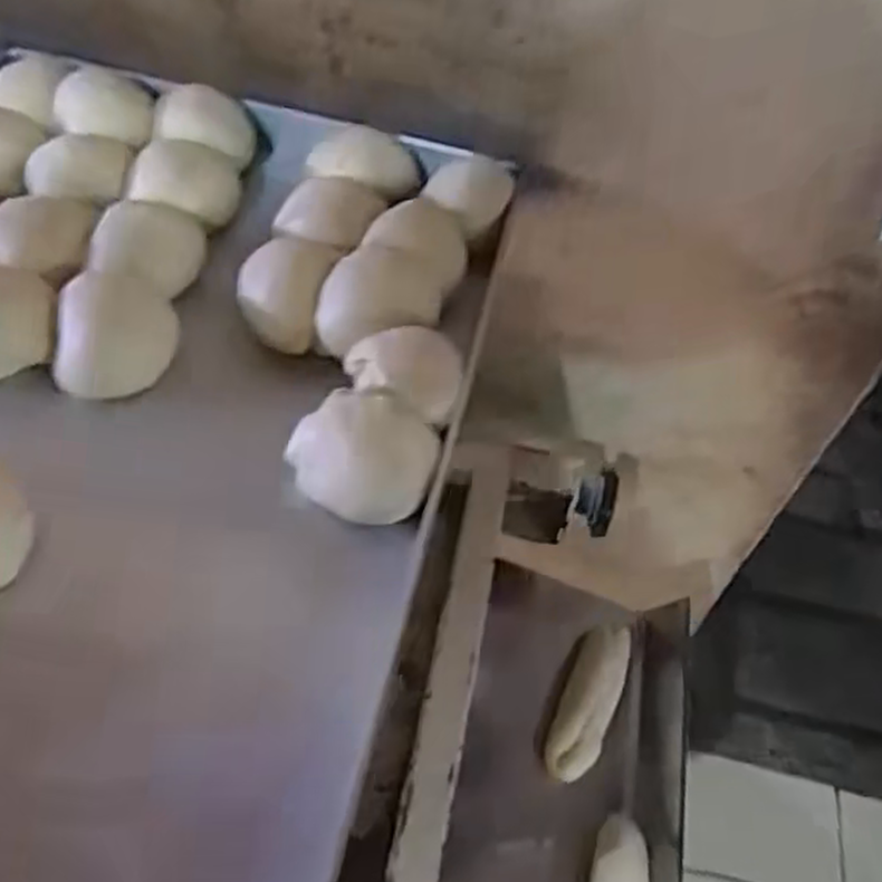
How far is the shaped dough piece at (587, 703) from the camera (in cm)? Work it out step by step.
Edges: (617, 624), (560, 782)
True size ≈ 15.8 cm
Size in the image = sqrt((617 - 560)^2 + (782 - 624)^2) = 168 px
Focal length ≈ 860 px
Distance from the camera = focal length * true size / size in the image = 860 * 15.8 / 168 = 80.9 cm
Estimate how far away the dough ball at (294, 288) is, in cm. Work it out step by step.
Edges: (301, 238), (267, 346)
True size ≈ 7.7 cm
Size in the image = sqrt((301 - 267)^2 + (346 - 238)^2) = 113 px
Distance from the camera = focal length * true size / size in the image = 860 * 7.7 / 113 = 58.6 cm
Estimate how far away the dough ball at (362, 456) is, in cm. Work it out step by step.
Edges: (299, 421), (426, 494)
True size ≈ 8.8 cm
Size in the image = sqrt((426 - 299)^2 + (494 - 421)^2) = 146 px
Distance from the camera = focal length * true size / size in the image = 860 * 8.8 / 146 = 51.8 cm
